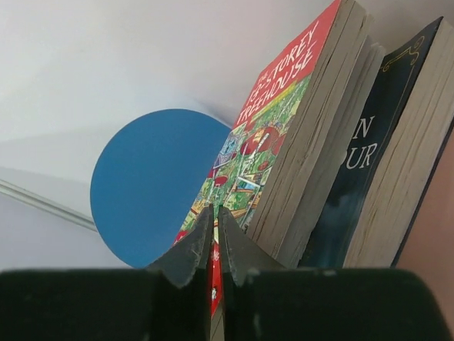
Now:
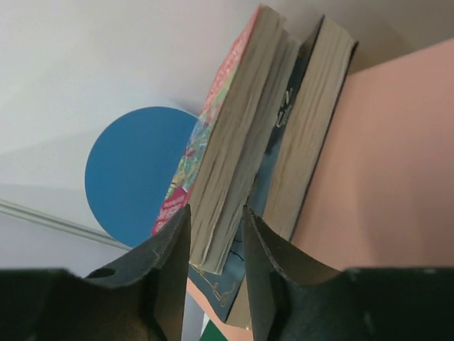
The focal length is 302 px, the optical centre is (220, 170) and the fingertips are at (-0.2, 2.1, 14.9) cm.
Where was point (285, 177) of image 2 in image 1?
[367, 244]
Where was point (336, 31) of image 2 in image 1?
out of view
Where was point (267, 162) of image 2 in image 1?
[331, 216]
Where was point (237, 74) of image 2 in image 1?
[305, 92]
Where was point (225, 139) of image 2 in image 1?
[283, 184]
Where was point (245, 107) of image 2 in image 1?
[311, 139]
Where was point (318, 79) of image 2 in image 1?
[423, 112]
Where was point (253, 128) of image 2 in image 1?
[317, 167]
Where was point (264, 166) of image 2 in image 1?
[325, 221]
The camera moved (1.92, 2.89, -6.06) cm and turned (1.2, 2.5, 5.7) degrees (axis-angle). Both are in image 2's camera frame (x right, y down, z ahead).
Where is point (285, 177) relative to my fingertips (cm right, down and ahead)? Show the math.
Match in image 1: (367, 244)
Lens distortion: small
Corrected for the turn = (367, 244) rotated by (-1.2, -2.5, -5.7) degrees = (358, 235)
Parallax in x = 358 − 285 = 73 px
Pixels from centre = 358 − 220 = 138 px
Depth = (focal length × move right − pixels from centre × move ahead) ÷ parallax = (302 × 1.92 − 138 × (-6.06)) ÷ 73 = (579.84 − (-836.28)) ÷ 73 = 1416.12 ÷ 73 = 19.4 cm
Right of the camera = (x − centre x) × depth ÷ focal length = (285 − 220) × 19.4 ÷ 302 = 4.2 cm
Down from the camera = (y − centre y) × depth ÷ focal length = (177 − 170) × 19.4 ÷ 302 = 0.4 cm
From the fingertips = (right, down, depth) − fingertips = (4.2, 0.4, 19.4) − (-0.2, 2.1, 14.9) = (4.4, -1.7, 4.5) cm
Between the fingers? no
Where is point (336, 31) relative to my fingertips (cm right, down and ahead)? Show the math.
Match in image 1: out of view, so can't triangulate
Depth ≈ 21.6 cm
Right of the camera ≈ 8.4 cm
Down from the camera ≈ -10.1 cm
From the fingertips = (right, down, depth) − fingertips = (8.4, -10.1, 21.6) − (-0.2, 2.1, 14.9) = (8.6, -12.2, 6.7) cm
Between the fingers? no
